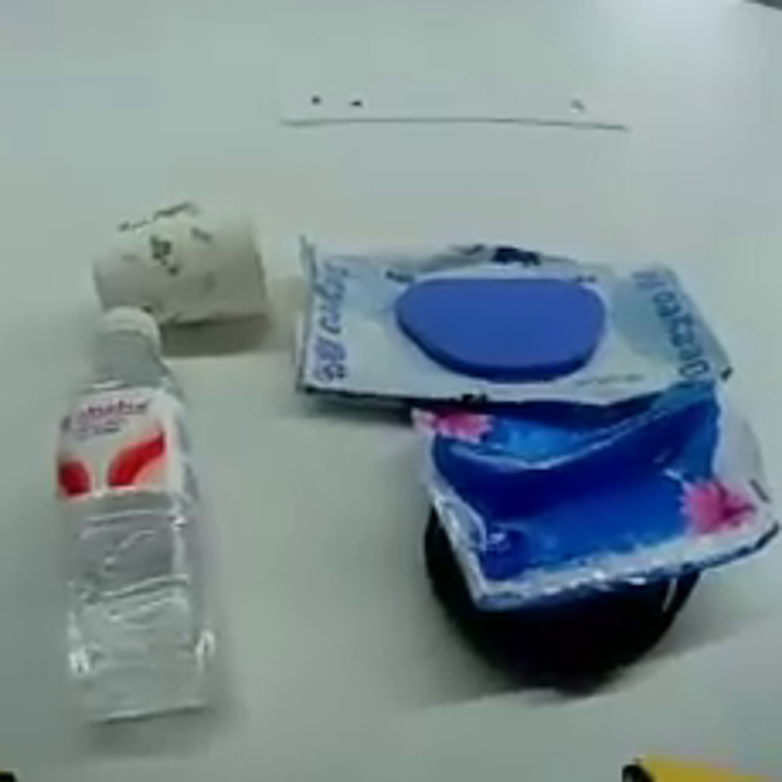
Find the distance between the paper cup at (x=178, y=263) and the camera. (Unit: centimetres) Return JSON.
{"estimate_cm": 32.5}

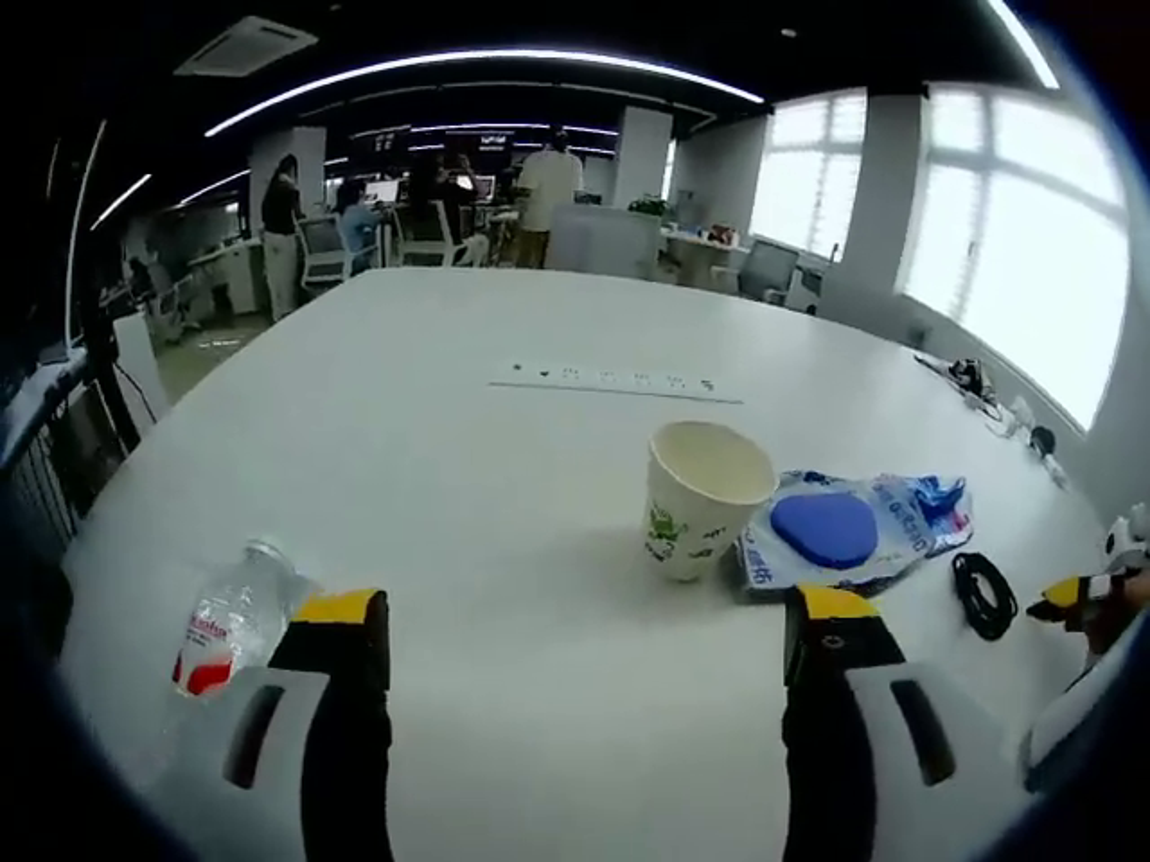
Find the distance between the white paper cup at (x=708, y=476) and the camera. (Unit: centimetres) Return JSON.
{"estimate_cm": 21.6}

